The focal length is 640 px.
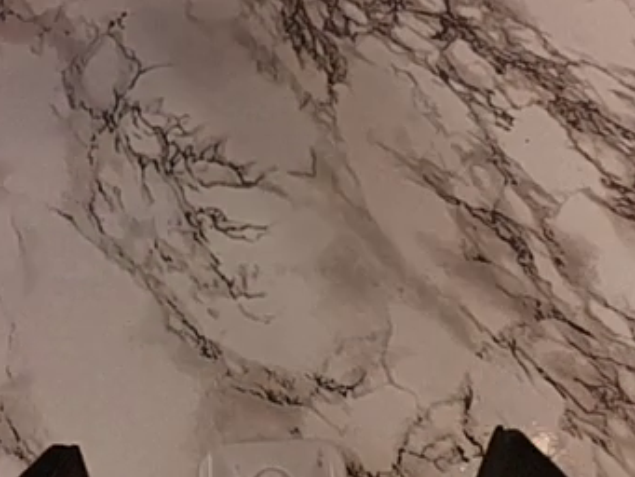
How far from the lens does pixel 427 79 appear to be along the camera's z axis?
0.328 meters

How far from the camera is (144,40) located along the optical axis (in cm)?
33.2

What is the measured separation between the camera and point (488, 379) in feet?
0.789

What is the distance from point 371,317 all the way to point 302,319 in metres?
0.027

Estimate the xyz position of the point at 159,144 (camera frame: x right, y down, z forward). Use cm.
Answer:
(-7.4, -4.3, 29.3)

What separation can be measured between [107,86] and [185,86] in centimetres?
4.1

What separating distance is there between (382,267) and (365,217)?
26mm

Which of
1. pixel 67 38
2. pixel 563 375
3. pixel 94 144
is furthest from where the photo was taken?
pixel 67 38

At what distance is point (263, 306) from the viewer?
252 millimetres

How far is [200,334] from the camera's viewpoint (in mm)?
244

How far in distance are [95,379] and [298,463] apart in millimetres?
85

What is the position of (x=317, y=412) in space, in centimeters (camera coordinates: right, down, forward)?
(0.0, 6.4, 23.1)

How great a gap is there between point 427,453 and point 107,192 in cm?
17.4

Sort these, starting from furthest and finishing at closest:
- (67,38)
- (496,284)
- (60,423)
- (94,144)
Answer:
(67,38), (94,144), (496,284), (60,423)

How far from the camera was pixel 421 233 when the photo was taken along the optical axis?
0.903ft

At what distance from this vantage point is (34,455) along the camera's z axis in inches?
8.31

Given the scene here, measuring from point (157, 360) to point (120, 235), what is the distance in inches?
2.36

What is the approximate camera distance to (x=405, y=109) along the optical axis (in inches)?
12.37

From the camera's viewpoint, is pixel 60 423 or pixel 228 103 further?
pixel 228 103

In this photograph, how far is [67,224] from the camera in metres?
0.266

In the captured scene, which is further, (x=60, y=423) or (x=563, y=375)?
(x=563, y=375)

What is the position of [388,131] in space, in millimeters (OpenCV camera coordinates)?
(34, -51, 306)

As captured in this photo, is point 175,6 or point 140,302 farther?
point 175,6
